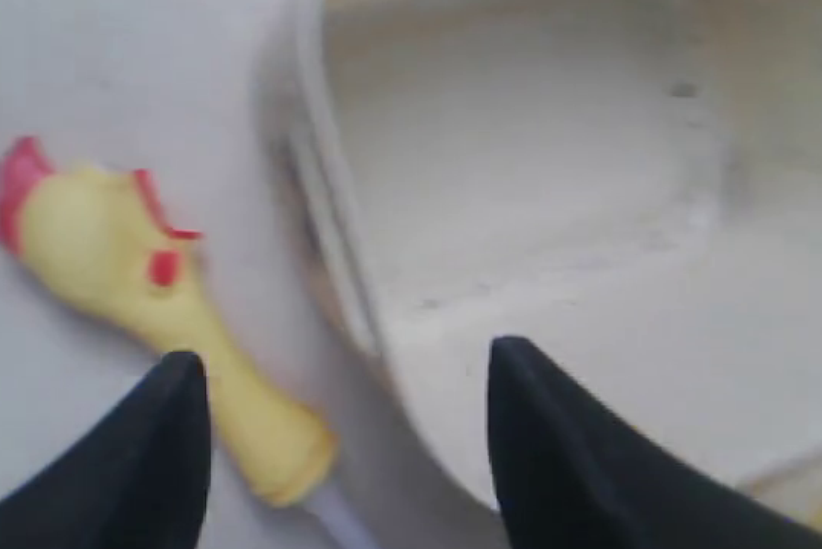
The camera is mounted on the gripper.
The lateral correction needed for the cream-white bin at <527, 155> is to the right.
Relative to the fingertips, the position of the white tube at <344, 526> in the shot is lower.
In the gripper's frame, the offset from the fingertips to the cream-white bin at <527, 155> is 9.2 cm to the right, 3.4 cm down and 24.9 cm forward.
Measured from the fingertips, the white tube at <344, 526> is 26.4 cm away.
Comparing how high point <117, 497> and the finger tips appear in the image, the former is lower.
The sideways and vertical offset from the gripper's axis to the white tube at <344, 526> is 0.2 cm to the right and 19.4 cm down.
